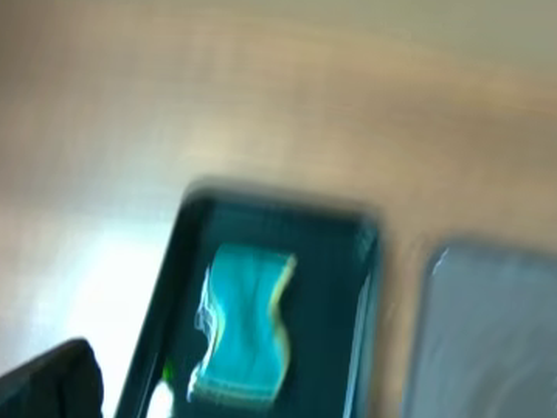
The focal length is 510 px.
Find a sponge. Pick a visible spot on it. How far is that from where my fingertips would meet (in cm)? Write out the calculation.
Where the fingertips would meet: pixel (348, 365), depth ≈ 9.5 cm
Sponge: pixel (239, 372), depth ≈ 40.9 cm
Ahead = object depth - fingertip depth = 40.9 - 9.5 = 31.4 cm
Right of the fingertips ≈ -9.2 cm
Down from the fingertips ≈ 11.7 cm
Straight-line distance = √(ahead² + right² + down²) = √(31.4² + (-9.2)² + 11.7²) = 34.7 cm
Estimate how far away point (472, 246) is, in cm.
49.2
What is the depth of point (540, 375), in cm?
44.8
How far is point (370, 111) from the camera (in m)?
0.549
